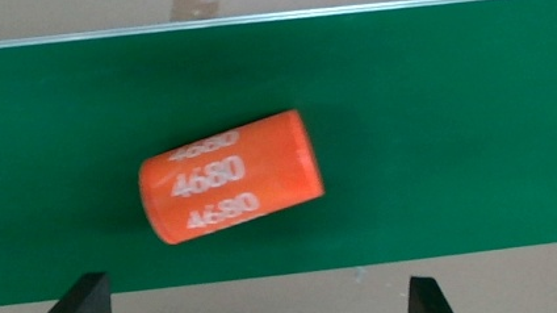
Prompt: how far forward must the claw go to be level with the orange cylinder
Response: Around 3.1 inches to go.

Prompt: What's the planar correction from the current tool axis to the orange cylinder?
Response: 0.8 inches left and 0.6 inches up in the tool frame.

